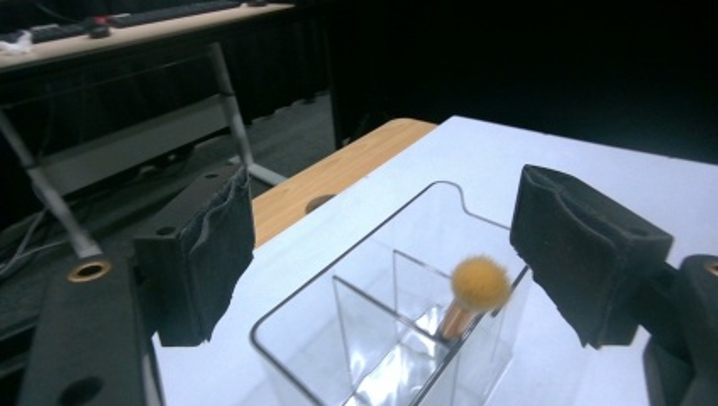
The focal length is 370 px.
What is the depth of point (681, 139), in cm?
66.3
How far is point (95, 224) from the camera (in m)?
1.60
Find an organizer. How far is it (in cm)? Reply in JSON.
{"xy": [353, 349], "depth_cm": 17.5}
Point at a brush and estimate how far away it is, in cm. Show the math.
Pixel: (480, 281)
Opposite edges: (452, 275), (480, 313)
Size in pixels = √((480 − 452)² + (313 − 275)²) = 47 px
Actual size ≈ 1.0 cm
Distance = focal length × actual size / size in pixels = 370 × 1.0 / 47 = 7.9 cm
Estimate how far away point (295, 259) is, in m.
0.31
